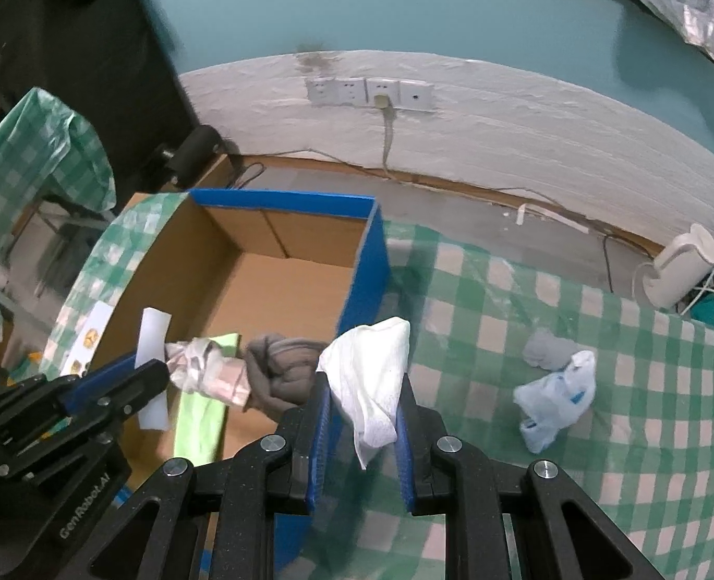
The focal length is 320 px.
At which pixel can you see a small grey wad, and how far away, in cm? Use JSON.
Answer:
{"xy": [546, 350], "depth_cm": 25.9}

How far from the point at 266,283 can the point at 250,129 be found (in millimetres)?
833

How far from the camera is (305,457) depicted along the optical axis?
73mm

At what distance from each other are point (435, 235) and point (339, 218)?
0.397ft

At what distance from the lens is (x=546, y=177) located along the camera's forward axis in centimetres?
72.1

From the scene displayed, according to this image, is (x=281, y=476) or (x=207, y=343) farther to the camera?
(x=207, y=343)

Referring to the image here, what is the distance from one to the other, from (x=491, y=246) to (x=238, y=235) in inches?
25.70

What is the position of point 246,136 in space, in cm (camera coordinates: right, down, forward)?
(-38.7, -53.9, 99.4)

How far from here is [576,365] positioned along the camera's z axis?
221mm

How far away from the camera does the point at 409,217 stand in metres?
0.87

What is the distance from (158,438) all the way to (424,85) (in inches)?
33.13

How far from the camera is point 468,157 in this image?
2.576 feet

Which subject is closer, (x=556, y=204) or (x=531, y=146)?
(x=531, y=146)

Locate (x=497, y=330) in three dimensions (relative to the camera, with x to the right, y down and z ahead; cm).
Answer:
(14.2, 4.0, 30.2)

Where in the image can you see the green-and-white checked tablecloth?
(634, 434)

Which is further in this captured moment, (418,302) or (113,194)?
(113,194)

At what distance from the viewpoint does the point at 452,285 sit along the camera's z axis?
0.32 m

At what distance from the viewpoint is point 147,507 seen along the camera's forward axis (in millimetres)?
49

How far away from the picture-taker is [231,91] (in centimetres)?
82.5

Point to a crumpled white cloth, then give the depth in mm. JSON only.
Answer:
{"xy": [371, 383], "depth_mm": 102}
